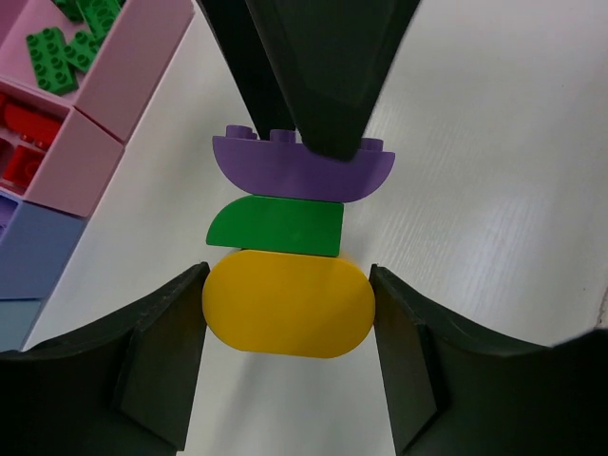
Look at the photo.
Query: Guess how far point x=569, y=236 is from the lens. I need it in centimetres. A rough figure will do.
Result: 30 cm, roughly.
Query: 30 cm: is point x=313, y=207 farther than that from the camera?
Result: no
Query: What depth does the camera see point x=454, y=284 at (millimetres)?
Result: 296 mm.
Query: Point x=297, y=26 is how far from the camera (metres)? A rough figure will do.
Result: Maybe 0.07 m.
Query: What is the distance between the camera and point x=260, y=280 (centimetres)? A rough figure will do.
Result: It's 13 cm away.
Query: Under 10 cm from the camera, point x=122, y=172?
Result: no
